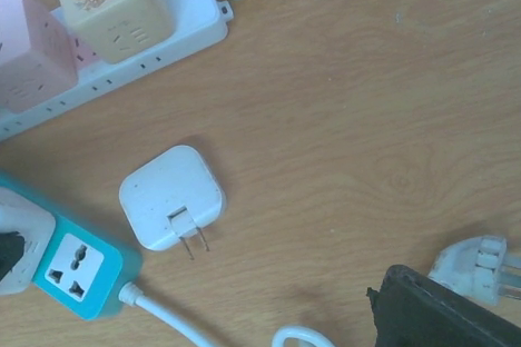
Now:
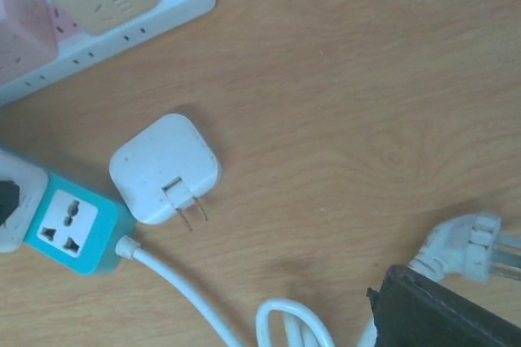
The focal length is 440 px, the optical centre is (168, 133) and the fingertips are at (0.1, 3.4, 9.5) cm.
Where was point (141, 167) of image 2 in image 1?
[150, 194]
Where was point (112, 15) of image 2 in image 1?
[130, 44]
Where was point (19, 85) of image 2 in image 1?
[41, 110]
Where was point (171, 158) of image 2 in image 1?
[178, 188]
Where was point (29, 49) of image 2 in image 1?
[51, 77]
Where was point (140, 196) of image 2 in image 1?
[147, 222]
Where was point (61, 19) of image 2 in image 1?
[81, 48]
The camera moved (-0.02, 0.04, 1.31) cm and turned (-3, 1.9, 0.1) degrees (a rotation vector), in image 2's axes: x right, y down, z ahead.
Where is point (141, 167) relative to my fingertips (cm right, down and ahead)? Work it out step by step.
Same point in image 1: (150, 194)
Lens distortion: small
Without the rotation = (150, 194) rotated by (3, -1.9, -0.1) degrees = (136, 171)
Disparity in x = 136 - 141 = -5 px, too small to triangulate
Depth by eye ≈ 28.6 cm
Right of the camera = (x - centre x) * depth / focal length = (141 - 168) * 28.6 / 440 = -1.8 cm
Down from the camera = (y - centre y) * depth / focal length = (167 - 133) * 28.6 / 440 = 2.2 cm
From the fingertips = (right, down, depth) - fingertips = (-1.8, 2.2, 28.6) - (0.1, 3.4, 9.5) = (-1.9, -1.2, 19.1) cm
Between the fingers? no
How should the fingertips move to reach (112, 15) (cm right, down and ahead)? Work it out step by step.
Same point in image 1: (130, 44)
Lens distortion: small
Without the rotation = (130, 44) rotated by (3, -1.9, -0.1) degrees = (115, 19)
Disparity in y = 19 - 15 = 4 px, too small to triangulate
Depth by eye ≈ 28.4 cm
Right of the camera = (x - centre x) * depth / focal length = (112 - 168) * 28.4 / 440 = -3.6 cm
Down from the camera = (y - centre y) * depth / focal length = (15 - 133) * 28.4 / 440 = -7.6 cm
From the fingertips = (right, down, depth) - fingertips = (-3.6, -7.6, 28.4) - (0.1, 3.4, 9.5) = (-3.7, -11.0, 18.9) cm
Between the fingers? no
